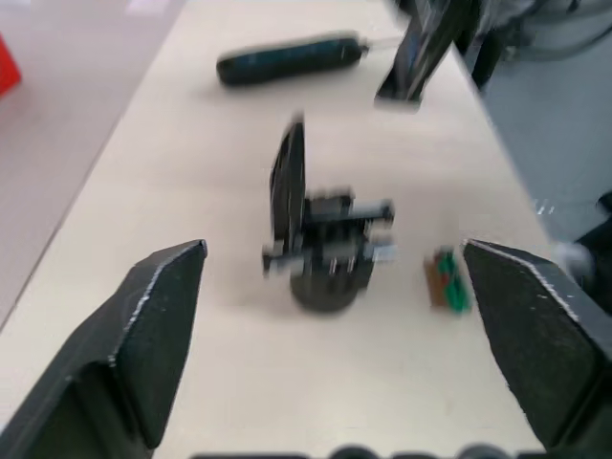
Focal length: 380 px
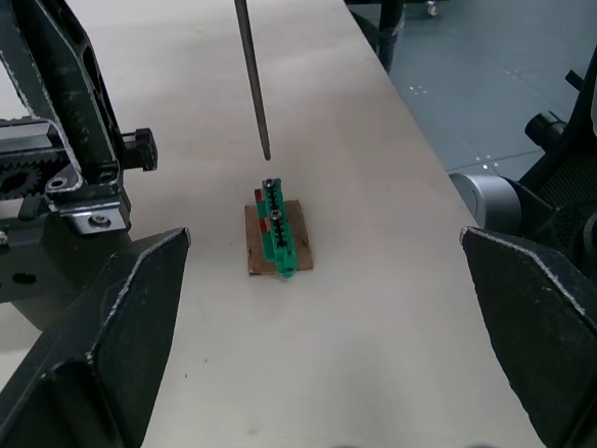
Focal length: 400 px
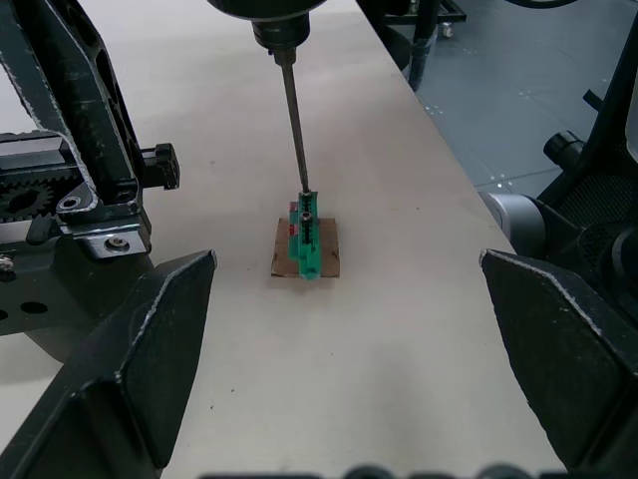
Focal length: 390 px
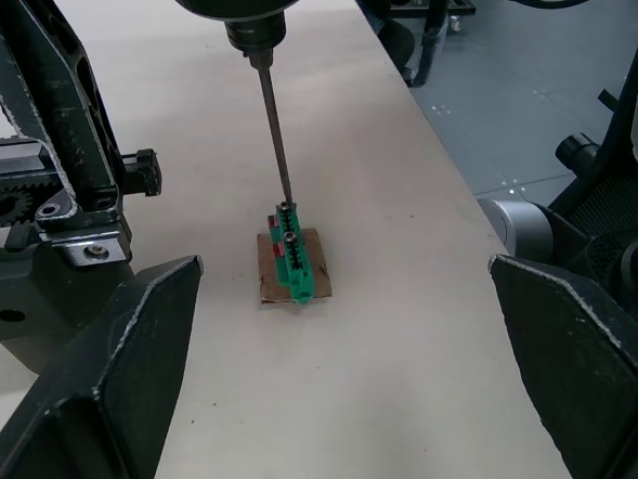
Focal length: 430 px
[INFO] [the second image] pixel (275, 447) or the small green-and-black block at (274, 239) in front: Pixel (275, 447).
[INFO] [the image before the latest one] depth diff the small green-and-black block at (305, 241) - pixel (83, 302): 2.2 inches.
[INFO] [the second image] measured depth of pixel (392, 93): 10.5 inches.
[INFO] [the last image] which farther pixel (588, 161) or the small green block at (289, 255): Pixel (588, 161).
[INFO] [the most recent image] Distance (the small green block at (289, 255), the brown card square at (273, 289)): 0.6 inches.
